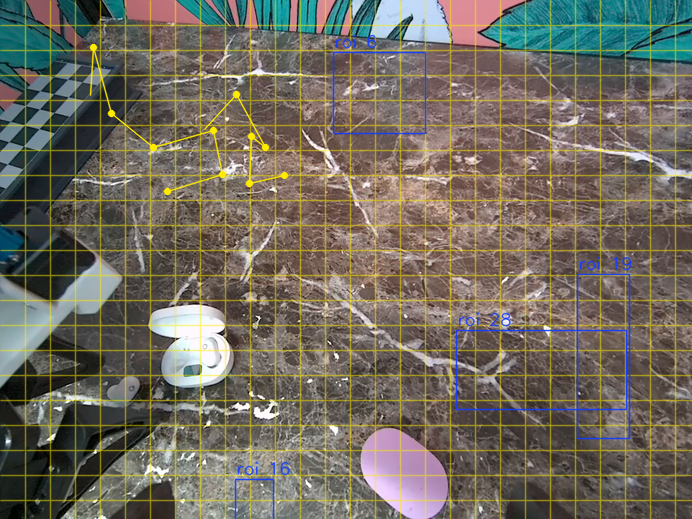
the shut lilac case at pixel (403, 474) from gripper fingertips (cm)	14
